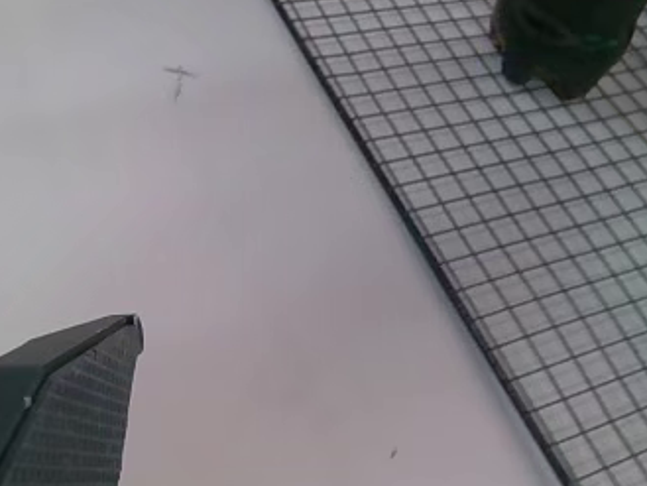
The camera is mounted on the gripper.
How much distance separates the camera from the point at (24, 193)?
27.0 cm.
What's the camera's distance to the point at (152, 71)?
31.6 cm.
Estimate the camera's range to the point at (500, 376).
25.9 cm.
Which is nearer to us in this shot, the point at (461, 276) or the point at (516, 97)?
The point at (461, 276).
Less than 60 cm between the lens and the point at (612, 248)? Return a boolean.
True
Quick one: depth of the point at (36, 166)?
27.8 cm.
